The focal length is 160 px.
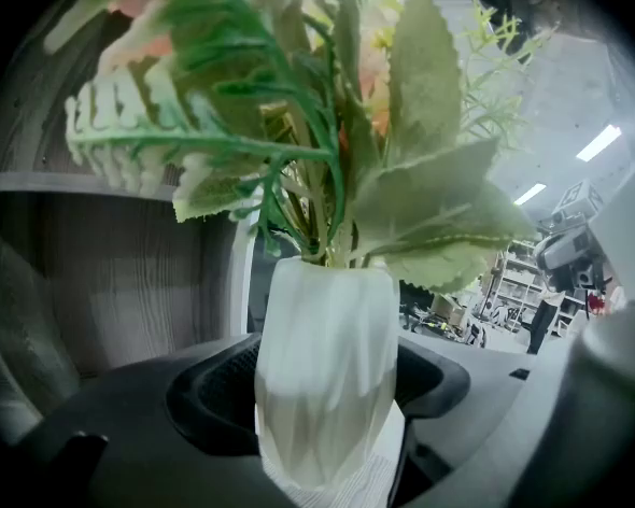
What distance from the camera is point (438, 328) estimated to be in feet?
3.934

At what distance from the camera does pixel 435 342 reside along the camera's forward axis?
74 mm

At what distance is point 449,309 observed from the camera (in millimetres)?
1409

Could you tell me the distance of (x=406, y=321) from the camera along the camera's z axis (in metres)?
1.885

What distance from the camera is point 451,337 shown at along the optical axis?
3.680 ft

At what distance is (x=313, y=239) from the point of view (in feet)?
0.302

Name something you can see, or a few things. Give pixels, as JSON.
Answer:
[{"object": "white faceted vase", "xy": [326, 377]}]
